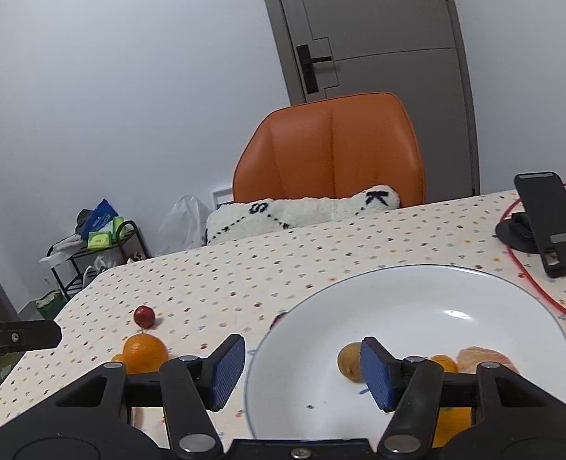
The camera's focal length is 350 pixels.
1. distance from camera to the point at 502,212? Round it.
0.40 meters
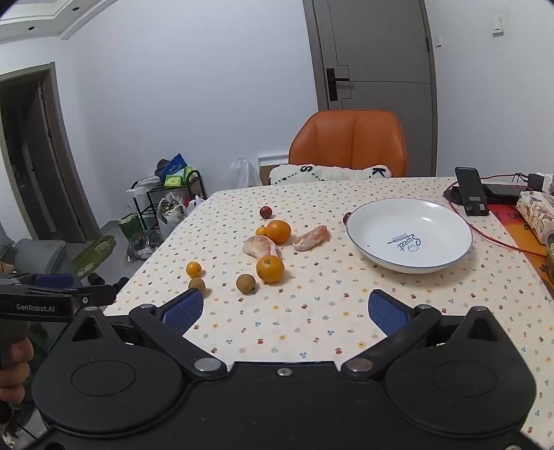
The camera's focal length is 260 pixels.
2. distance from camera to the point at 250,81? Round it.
1.65 meters
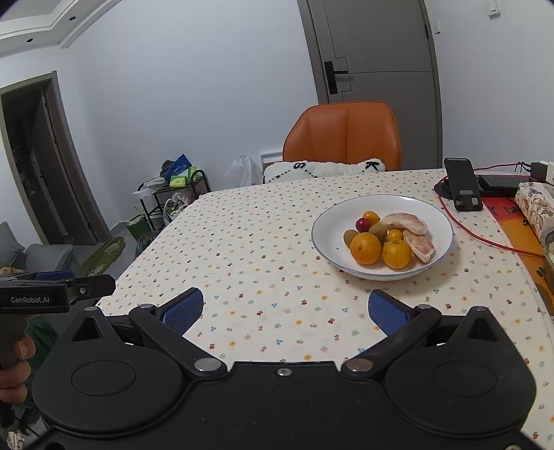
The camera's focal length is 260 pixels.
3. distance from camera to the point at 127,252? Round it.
2.11 meters
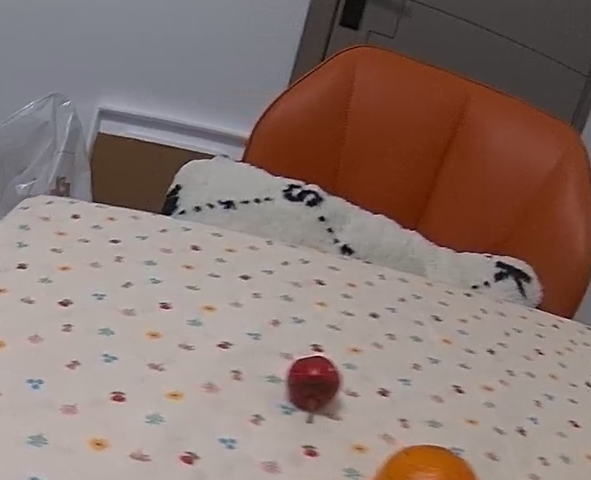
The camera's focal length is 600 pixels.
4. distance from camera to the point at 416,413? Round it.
0.31 meters
